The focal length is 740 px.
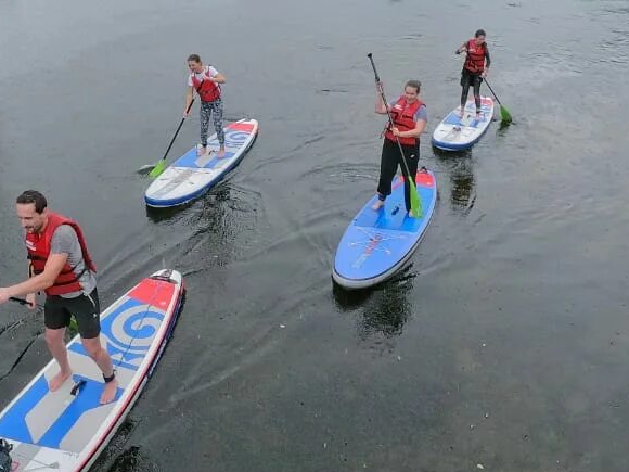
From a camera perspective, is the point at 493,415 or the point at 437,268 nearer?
the point at 493,415

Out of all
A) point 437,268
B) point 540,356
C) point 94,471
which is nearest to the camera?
point 94,471

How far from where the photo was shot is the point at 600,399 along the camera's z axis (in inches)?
366

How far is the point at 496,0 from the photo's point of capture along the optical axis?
141 feet

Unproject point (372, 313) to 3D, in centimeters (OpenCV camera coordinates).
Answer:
(84, 107, 1071)

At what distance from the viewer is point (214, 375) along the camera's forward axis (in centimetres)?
933

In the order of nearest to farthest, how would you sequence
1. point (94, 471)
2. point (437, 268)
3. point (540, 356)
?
point (94, 471) < point (540, 356) < point (437, 268)

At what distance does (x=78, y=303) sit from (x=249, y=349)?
2800 millimetres

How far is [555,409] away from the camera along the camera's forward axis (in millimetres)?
9100

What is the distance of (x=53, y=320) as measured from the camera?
7806 mm

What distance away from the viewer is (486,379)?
31.3 feet

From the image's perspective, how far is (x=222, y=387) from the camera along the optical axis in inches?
360

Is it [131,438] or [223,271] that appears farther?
[223,271]

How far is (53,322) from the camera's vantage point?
783cm

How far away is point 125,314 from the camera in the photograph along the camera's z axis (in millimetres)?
9907

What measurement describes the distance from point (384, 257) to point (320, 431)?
11.5ft

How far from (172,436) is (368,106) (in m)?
13.1

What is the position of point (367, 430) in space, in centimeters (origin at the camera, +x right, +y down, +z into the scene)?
(61, 217, 863)

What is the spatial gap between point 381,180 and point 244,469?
18.5 ft

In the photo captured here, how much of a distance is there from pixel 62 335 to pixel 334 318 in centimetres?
383

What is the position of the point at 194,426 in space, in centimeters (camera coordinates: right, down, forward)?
(-132, 209, 854)

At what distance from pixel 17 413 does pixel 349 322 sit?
4.34 metres

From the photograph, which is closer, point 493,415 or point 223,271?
point 493,415
